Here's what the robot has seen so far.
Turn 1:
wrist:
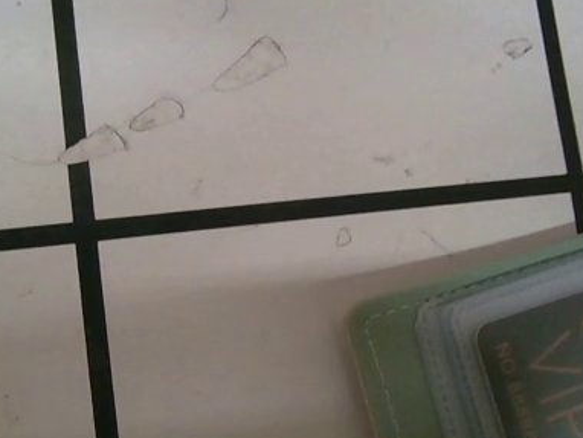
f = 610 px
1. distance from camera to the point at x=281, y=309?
roughly 11.3 cm
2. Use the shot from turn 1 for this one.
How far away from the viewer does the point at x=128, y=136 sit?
roughly 11.4 cm
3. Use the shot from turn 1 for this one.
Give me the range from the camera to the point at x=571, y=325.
roughly 11.2 cm
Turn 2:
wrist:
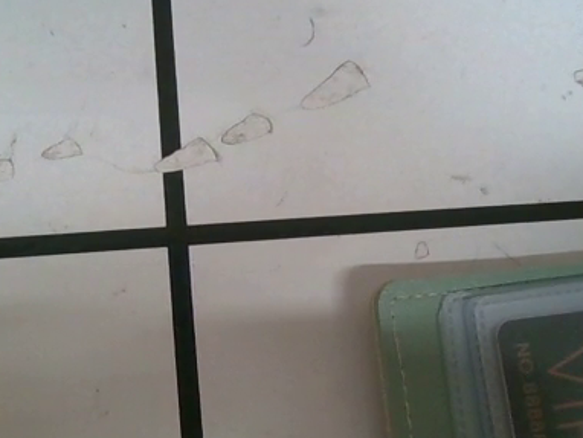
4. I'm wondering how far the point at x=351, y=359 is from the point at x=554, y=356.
roughly 3.7 cm
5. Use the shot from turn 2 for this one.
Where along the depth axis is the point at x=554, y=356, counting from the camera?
roughly 10.8 cm
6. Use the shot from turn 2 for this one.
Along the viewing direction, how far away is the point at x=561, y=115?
roughly 13.4 cm
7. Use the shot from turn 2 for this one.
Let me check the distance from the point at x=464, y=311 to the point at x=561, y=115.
roughly 5.2 cm
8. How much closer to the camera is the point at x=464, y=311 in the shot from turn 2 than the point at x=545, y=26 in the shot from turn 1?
2.1 cm
